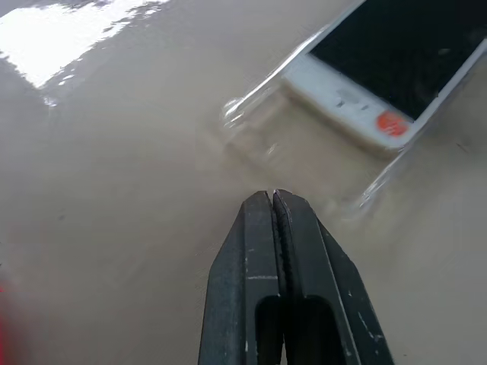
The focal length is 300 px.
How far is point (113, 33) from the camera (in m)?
0.13
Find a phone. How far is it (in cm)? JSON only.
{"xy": [383, 68], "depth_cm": 11.5}
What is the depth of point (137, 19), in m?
0.14
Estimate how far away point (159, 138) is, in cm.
10.8
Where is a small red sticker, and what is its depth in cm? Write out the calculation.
Pixel: (391, 123)
Edges: (379, 116), (404, 132)
Size in the image = √((404 - 379)² + (132 - 116)²) = 30 px
Physical size ≈ 1.0 cm
Distance from the camera = focal length · physical size / size in the image = 300 · 1.0 / 30 = 10.0 cm
